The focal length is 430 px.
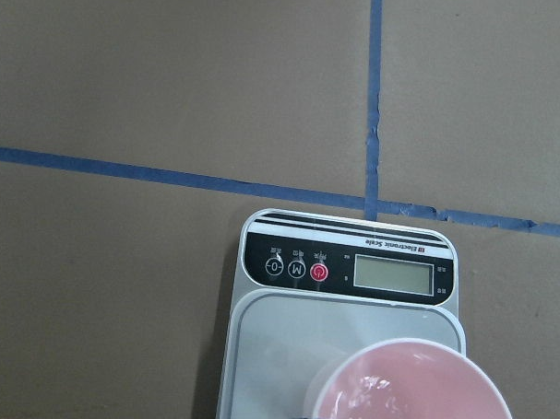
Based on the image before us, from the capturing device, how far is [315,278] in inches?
10.94

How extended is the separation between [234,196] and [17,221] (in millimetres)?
144

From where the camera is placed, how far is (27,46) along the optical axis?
317 millimetres

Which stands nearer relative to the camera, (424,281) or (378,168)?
(424,281)

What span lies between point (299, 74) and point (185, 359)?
0.744 feet

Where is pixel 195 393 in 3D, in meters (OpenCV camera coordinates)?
(-0.054, 0.116, 0.269)

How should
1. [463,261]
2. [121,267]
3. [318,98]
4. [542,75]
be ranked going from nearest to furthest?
[121,267]
[463,261]
[318,98]
[542,75]

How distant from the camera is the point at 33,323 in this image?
268 mm

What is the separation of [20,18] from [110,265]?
20.2 centimetres

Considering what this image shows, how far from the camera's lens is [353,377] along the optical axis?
0.763ft

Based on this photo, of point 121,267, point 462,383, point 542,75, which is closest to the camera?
point 462,383

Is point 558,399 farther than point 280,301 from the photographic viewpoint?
Yes

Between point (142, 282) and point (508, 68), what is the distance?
34.4cm

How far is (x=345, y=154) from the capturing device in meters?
0.327

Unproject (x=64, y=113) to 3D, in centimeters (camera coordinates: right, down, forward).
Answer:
(-15.4, -6.8, 30.7)

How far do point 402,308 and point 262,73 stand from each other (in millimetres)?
203

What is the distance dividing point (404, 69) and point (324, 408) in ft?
0.877

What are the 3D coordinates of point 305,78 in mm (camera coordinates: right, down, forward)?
(20, -103, 340)

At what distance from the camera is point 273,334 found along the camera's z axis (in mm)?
254

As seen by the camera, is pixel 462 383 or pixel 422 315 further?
pixel 422 315

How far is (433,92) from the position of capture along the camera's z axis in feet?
1.153

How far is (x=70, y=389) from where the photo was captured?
26.1 cm

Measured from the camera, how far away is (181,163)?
30.9cm
